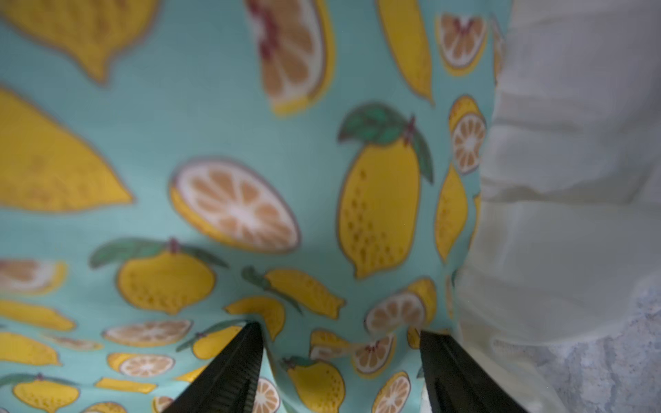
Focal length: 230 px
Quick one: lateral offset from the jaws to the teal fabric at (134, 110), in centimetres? 4.0 cm to the left.
